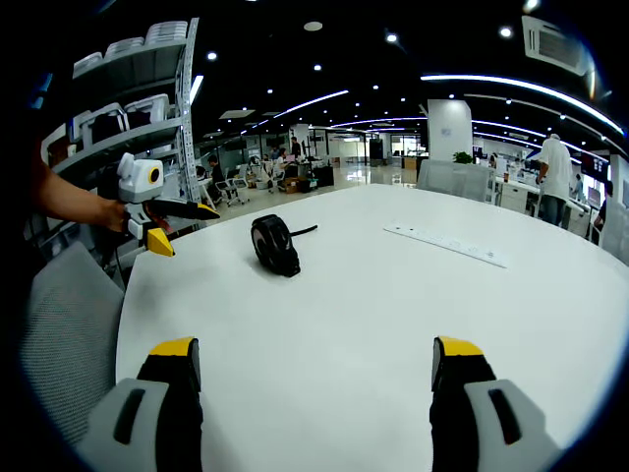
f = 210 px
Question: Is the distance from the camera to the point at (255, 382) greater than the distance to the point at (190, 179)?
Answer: no

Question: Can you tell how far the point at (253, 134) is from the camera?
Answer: Somewhere near 548.3 cm.

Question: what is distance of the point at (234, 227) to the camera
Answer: Maybe 57.2 cm.

